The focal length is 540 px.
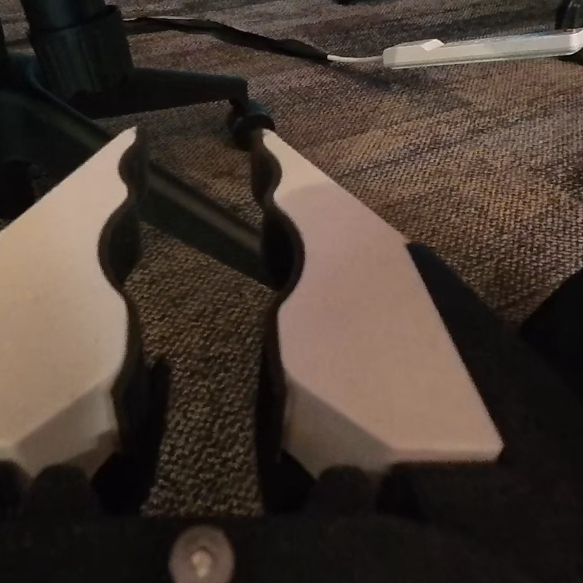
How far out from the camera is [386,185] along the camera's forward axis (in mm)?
698

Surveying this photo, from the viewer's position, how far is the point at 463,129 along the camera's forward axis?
0.82 m

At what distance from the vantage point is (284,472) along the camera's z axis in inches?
15.97

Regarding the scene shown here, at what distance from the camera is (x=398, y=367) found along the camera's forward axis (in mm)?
79

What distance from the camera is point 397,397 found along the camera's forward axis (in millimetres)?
76
